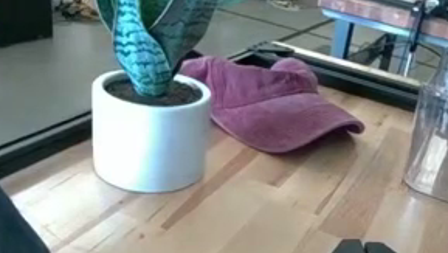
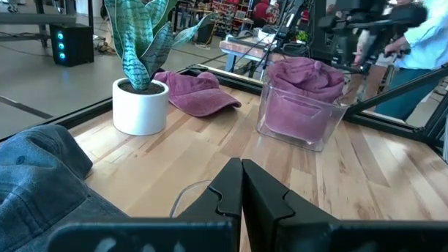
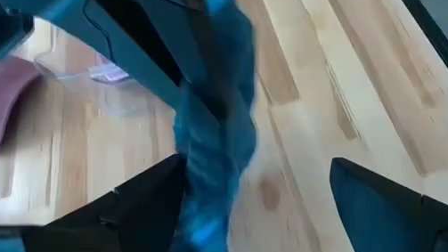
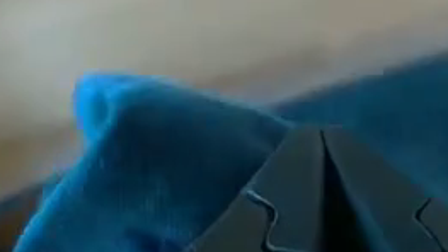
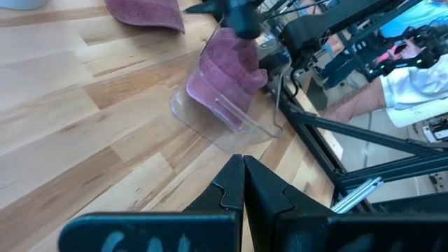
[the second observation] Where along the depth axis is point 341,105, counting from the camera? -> 0.443 meters.
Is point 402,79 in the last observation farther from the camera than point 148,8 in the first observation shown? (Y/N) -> Y.
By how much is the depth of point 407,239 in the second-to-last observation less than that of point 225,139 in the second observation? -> 0.406 meters.
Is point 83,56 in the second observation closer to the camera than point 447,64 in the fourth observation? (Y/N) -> N.
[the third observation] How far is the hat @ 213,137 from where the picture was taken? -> 0.095 meters.
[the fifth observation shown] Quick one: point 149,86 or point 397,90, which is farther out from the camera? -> Point 397,90.
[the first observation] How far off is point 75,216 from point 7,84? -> 2.894 meters.
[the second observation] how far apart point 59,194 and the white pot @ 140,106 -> 0.204 meters.
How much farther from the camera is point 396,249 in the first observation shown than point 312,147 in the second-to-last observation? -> 0.293 meters.
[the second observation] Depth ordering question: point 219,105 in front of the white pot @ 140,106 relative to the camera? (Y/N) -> N.
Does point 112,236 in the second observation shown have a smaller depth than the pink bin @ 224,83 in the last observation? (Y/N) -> Y.
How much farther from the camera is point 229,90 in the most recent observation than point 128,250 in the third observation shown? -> 0.308 meters.
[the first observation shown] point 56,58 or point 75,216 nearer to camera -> Point 75,216.
